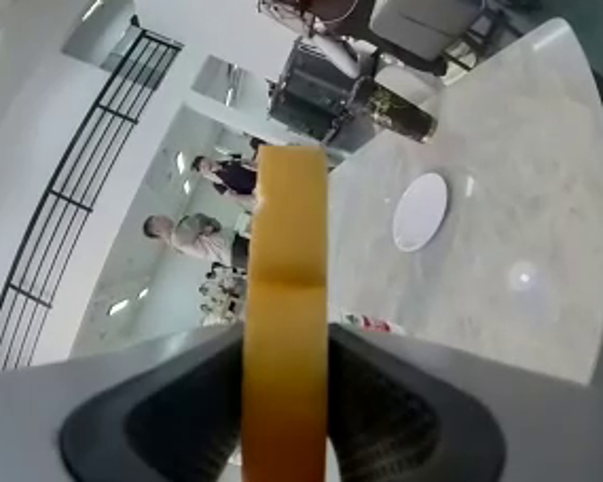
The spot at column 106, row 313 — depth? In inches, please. 179.6 inches.
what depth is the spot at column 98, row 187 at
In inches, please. 157.5 inches.
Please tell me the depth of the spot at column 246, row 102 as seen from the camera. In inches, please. 206.9 inches.
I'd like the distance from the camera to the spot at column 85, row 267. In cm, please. 387.2 centimetres.
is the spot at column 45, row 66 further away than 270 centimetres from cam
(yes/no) Yes.
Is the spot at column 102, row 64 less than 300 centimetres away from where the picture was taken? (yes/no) No.
